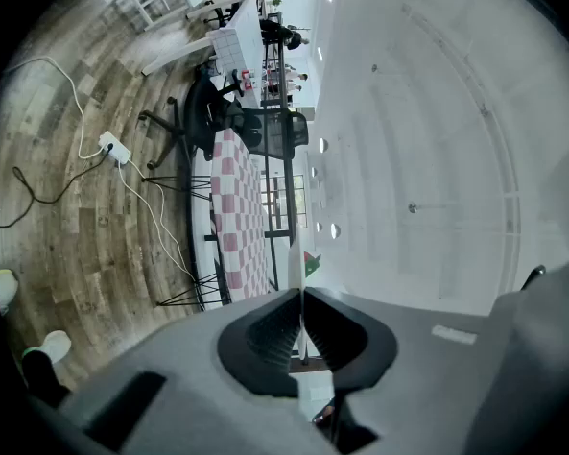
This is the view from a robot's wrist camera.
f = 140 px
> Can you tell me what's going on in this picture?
It's a sideways wide-angle view of a bright office-like room, with a gripper's dark jaws in the foreground and a bed-like or table-like surface with a checked cover, an office chair and cables on the floor beyond.
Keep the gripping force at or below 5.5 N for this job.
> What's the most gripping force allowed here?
5.5 N
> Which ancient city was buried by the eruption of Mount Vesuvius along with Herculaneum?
Pompeii was buried by the eruption in AD 79.
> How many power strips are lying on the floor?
Just one
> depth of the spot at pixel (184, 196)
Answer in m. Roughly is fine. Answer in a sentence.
The range from the camera to the spot at pixel (184, 196) is 1.3 metres.
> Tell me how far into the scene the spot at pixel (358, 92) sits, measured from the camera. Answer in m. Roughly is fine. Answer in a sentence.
In this image, the depth of the spot at pixel (358, 92) is roughly 3.1 metres.
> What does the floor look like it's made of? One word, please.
Wood
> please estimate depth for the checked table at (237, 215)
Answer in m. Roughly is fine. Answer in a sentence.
The z-distance from the camera to the checked table at (237, 215) is 0.7 metres.
